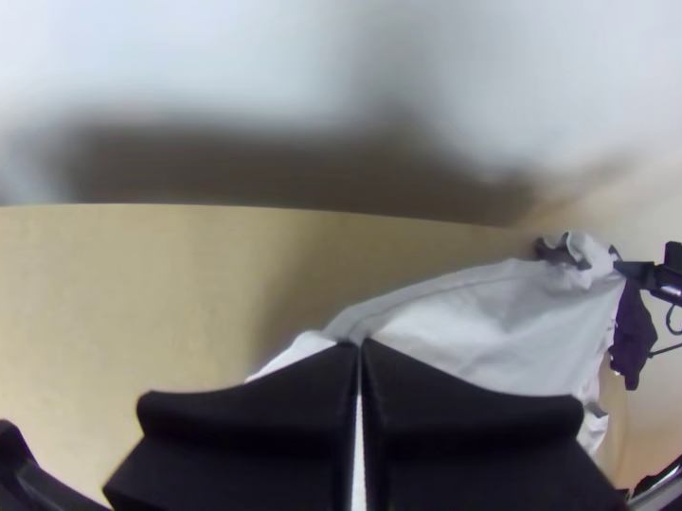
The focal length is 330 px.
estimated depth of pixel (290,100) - 16 inches
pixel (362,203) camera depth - 28 inches
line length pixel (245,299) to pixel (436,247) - 9 inches
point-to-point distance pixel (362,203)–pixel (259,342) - 21 inches
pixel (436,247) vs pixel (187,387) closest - pixel (187,387)
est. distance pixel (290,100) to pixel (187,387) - 14 inches
